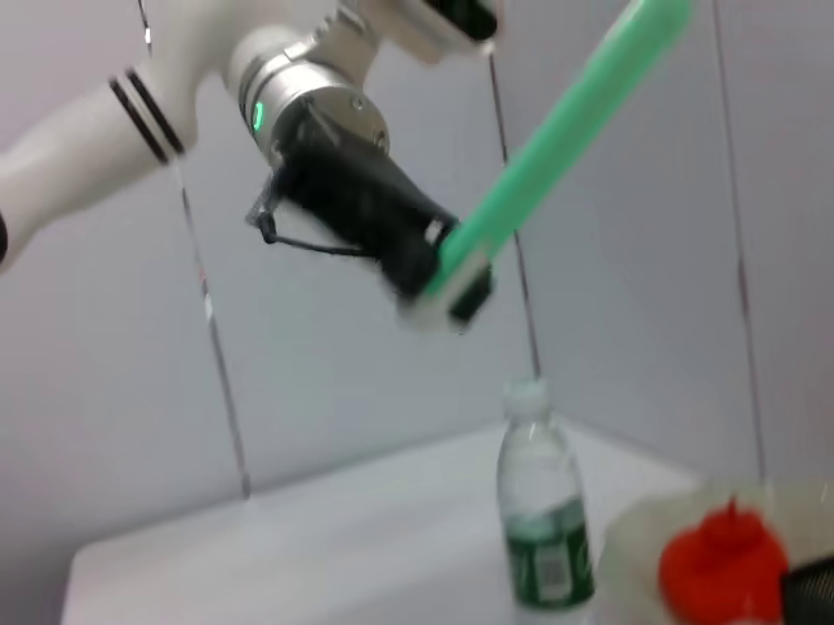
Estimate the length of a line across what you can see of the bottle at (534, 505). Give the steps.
Actual span: about 5.6 cm
Opposite edges: (501, 511), (582, 499)
Apparent span = sqrt((582 - 501)^2 + (511 - 499)^2) = 82 px
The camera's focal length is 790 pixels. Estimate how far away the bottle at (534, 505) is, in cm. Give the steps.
Depth = focal length * actual span / apparent span = 790 * 5.6 / 82 = 54.0 cm
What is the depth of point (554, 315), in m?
1.002
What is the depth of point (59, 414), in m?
0.888
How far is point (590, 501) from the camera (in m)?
0.774
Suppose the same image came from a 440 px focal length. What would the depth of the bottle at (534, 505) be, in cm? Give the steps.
Depth = focal length * actual span / apparent span = 440 * 5.6 / 82 = 30.0 cm
